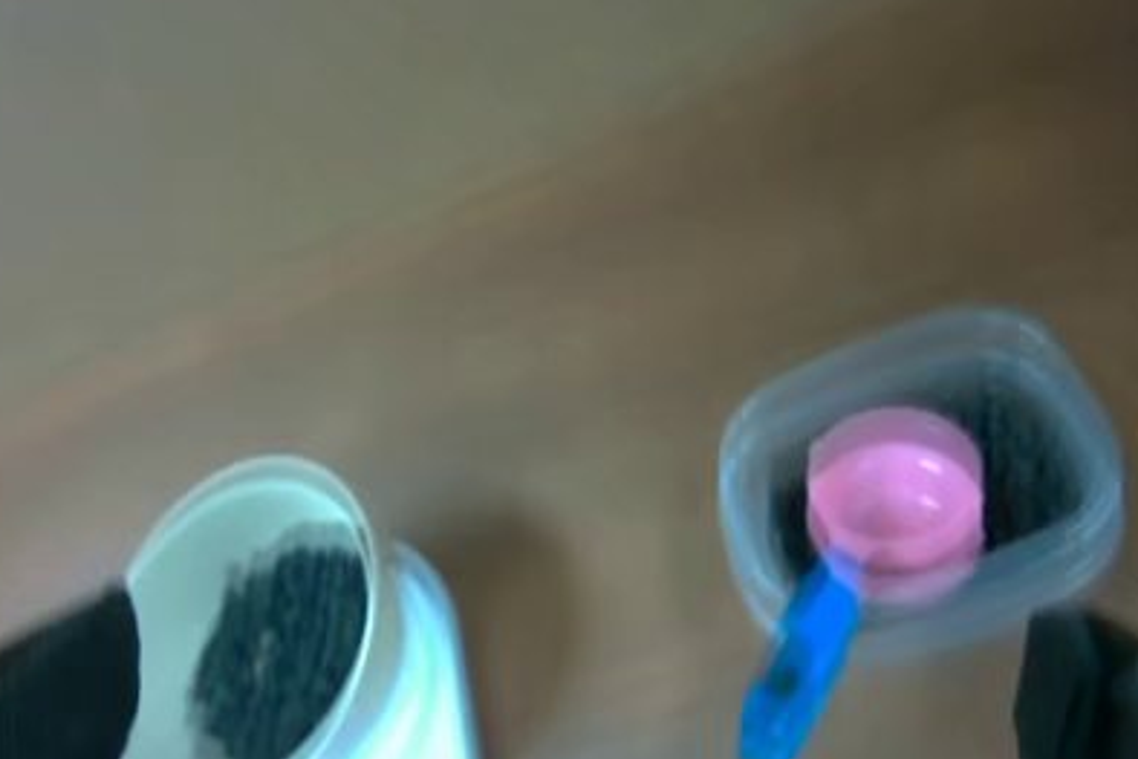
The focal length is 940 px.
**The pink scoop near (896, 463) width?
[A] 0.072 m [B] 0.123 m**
[A] 0.072 m

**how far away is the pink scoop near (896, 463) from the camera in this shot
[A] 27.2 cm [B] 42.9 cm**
[B] 42.9 cm

